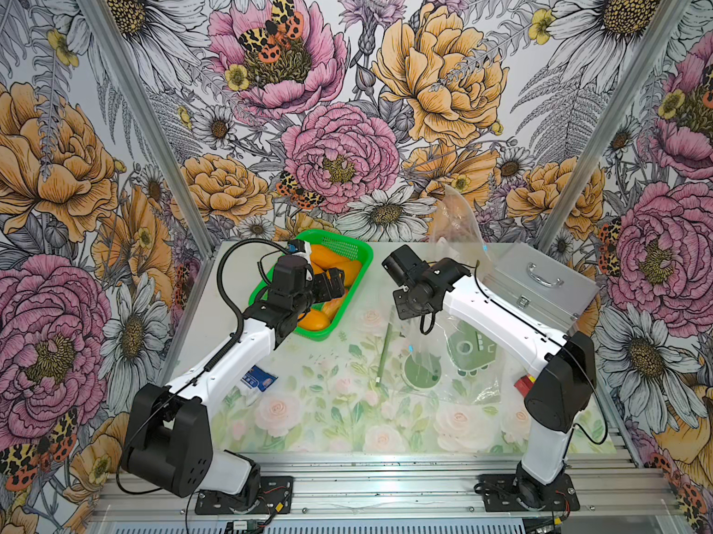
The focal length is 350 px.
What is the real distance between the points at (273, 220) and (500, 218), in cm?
77.4
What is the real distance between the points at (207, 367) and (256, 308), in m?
0.165
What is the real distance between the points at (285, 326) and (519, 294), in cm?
65.0
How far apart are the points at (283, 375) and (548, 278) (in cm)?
74.9
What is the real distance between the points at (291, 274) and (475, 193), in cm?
73.0
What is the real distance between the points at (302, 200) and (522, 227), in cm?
76.5
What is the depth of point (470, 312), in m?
0.555
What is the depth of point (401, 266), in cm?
66.3
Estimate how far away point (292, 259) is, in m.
0.676
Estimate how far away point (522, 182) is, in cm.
108.2
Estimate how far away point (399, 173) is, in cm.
105.4
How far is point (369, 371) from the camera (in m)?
0.945
